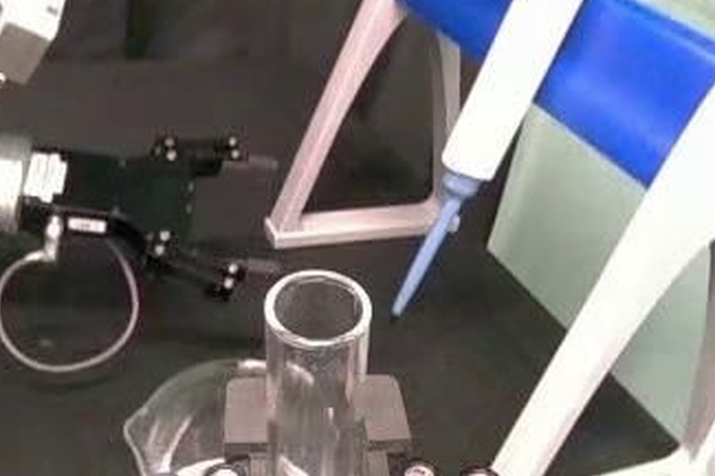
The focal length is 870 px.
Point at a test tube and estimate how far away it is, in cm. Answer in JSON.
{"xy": [315, 311], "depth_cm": 14.4}
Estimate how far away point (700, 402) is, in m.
0.462
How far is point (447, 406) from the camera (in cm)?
54.8
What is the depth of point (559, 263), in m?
1.050
